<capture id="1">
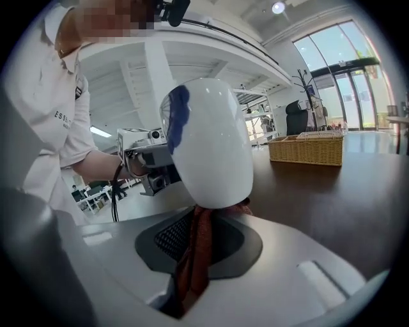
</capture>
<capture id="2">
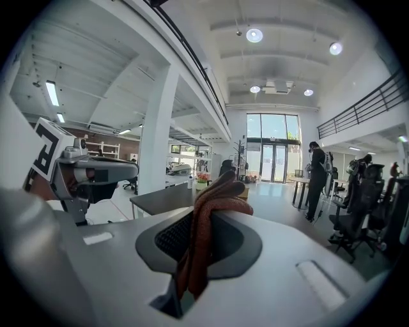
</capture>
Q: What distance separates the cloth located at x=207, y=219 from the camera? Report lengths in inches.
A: ~3.5 inches.
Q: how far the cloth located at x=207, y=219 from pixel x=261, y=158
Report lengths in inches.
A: ~243.5 inches.
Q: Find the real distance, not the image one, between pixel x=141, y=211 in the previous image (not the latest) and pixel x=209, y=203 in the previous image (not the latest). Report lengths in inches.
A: ~14.8 inches.
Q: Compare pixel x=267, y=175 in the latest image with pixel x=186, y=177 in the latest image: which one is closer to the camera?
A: Pixel x=186, y=177 in the latest image.
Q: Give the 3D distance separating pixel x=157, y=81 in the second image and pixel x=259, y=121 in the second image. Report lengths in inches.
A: ~240.4 inches.
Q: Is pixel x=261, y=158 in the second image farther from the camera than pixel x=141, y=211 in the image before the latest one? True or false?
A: True.
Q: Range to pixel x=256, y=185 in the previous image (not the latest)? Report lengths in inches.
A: ~11.1 inches.
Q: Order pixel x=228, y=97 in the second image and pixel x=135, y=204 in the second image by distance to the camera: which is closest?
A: Pixel x=135, y=204 in the second image.
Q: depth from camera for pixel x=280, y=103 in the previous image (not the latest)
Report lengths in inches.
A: ~137.2 inches.
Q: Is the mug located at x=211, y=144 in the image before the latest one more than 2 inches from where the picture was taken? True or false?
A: True.
